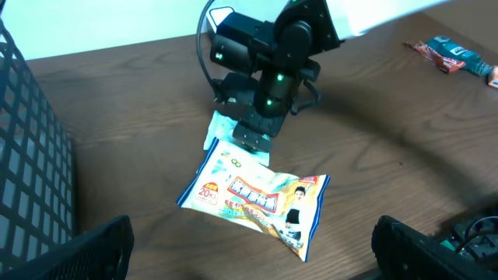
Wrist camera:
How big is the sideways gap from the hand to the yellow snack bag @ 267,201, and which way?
right by 26 millimeters
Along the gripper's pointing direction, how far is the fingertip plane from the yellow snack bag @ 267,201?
254 millimeters
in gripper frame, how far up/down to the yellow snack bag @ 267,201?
down by 197 millimeters
